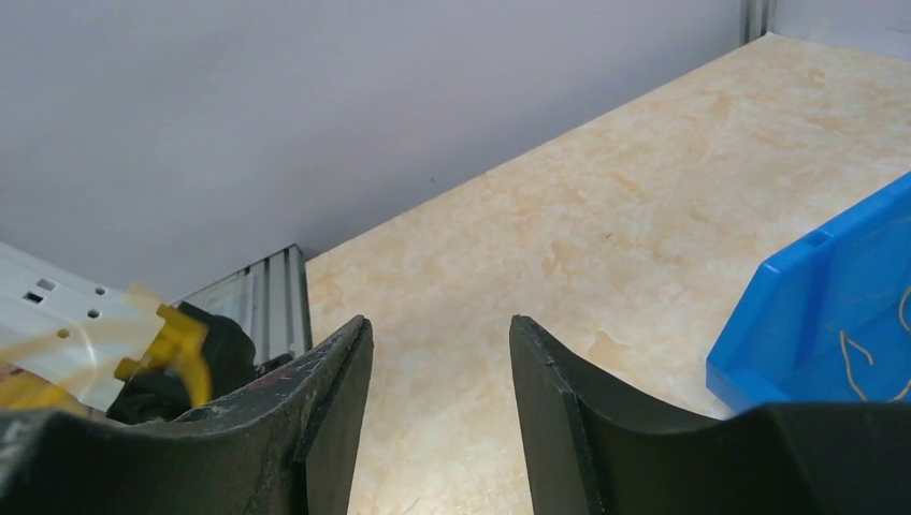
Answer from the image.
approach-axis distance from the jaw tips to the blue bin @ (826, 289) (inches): 3
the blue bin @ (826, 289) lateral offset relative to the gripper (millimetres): 214 to the right
